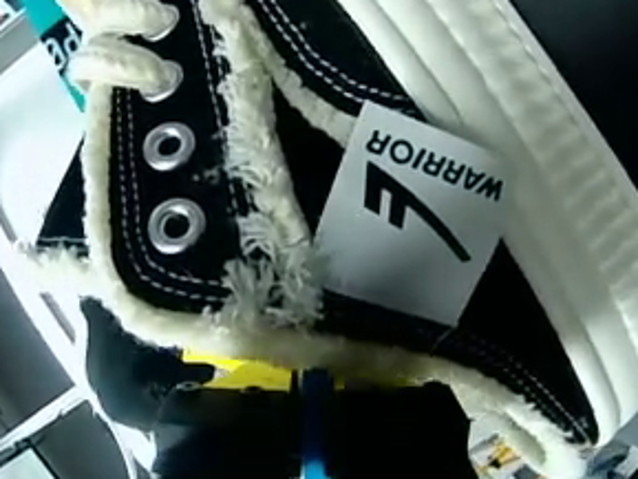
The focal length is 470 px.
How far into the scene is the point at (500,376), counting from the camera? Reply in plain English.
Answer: The camera is 9.3 cm from the point at (500,376).
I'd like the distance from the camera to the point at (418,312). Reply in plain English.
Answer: 9.5 cm, roughly.
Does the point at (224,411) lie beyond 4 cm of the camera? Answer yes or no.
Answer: yes
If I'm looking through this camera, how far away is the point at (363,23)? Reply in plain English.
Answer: Close to 9.0 cm.
